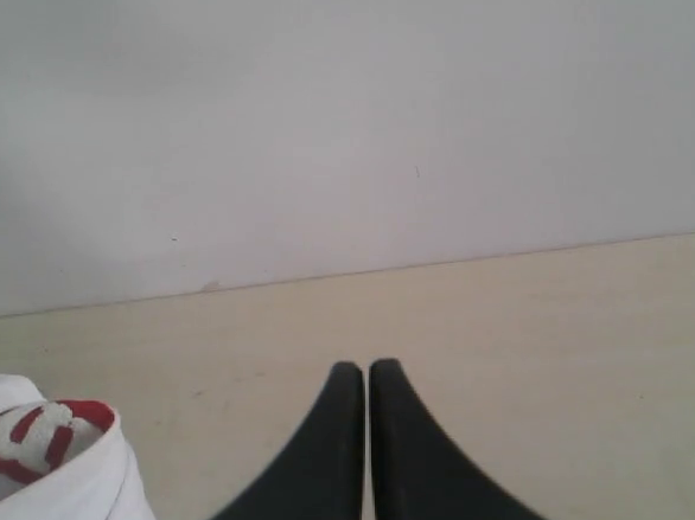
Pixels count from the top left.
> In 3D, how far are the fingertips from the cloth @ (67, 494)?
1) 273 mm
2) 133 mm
1
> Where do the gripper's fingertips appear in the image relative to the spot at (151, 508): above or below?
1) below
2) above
2
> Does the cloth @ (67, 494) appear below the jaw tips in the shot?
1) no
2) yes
2
